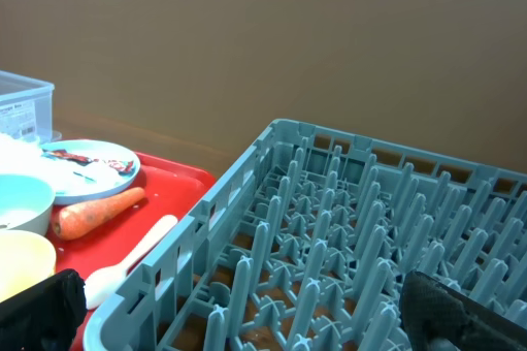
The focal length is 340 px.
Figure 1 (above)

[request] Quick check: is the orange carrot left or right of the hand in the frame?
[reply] Left.
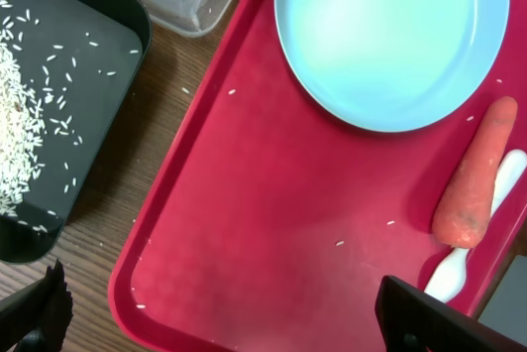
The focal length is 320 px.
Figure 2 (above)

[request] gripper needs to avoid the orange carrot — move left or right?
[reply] Left.
